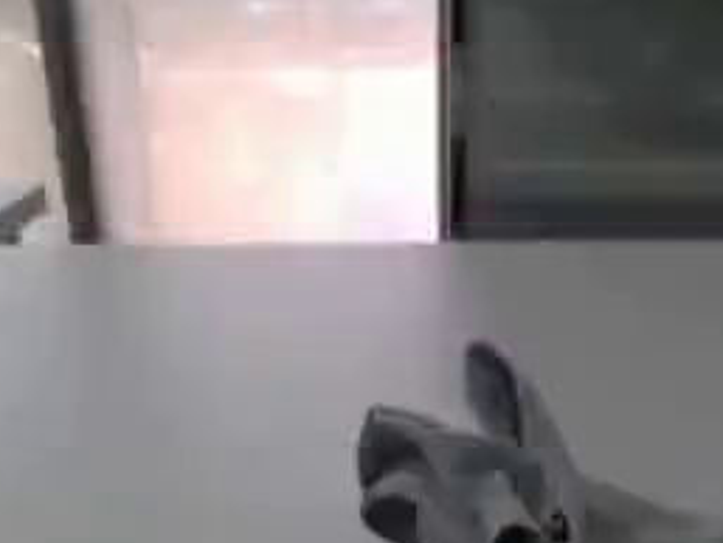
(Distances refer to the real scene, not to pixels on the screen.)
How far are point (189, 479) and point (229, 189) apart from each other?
1.488 meters

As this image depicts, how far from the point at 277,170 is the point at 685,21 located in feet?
2.509

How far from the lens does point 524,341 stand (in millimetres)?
449

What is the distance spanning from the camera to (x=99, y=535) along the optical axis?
0.306 metres

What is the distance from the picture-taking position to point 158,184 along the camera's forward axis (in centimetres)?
181.5

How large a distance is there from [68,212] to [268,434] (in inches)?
61.80

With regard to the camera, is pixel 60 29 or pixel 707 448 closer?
pixel 707 448

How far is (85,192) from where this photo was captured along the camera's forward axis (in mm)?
1828

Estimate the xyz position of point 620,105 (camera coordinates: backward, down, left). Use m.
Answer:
(-1.472, -0.263, -0.415)

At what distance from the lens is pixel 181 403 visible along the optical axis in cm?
39.9

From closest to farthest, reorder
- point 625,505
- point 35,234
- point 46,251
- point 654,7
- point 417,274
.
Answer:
point 625,505, point 417,274, point 46,251, point 654,7, point 35,234

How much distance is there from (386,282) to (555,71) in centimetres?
102.5

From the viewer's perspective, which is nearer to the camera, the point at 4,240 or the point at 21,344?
the point at 21,344

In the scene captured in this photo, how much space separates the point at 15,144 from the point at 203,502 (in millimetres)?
1674

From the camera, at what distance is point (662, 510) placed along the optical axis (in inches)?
11.54

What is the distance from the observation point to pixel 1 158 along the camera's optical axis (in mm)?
1866

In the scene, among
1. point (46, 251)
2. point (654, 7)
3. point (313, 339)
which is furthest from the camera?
point (654, 7)

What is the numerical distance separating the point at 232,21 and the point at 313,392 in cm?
140.6

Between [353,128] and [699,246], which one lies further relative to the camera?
[353,128]

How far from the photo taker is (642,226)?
1456 mm

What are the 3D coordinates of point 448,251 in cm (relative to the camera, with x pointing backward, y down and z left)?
(-59.6, -1.2, -5.7)

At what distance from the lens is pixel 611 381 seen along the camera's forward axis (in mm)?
402

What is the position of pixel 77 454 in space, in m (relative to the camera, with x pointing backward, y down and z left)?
(-0.360, 0.070, 0.107)
